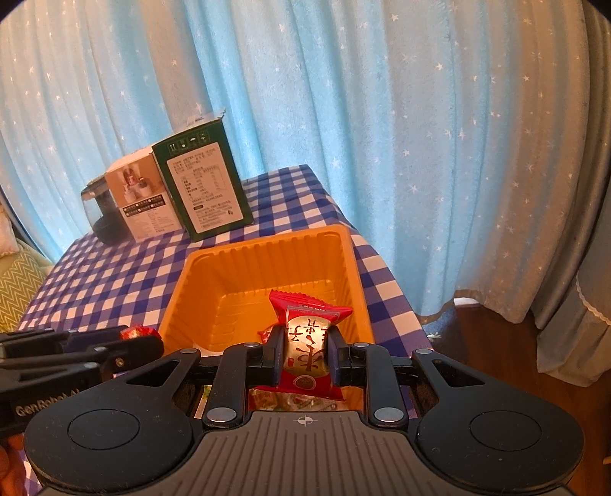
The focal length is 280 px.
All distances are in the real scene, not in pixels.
What's the as-the-crow-flies distance from the spot at (492, 313) to the spot at (199, 170)? Reply in plain English. -> Close to 127.3 centimetres.
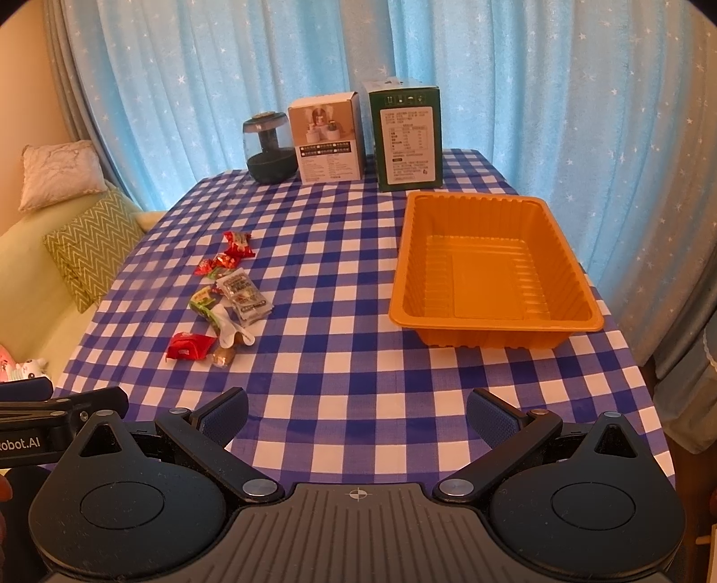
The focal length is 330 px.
What's the as-the-crow-flies distance from the spot at (330, 440) to the spot at (377, 201)? Reply in plain English. -> Close to 44.6 centimetres.
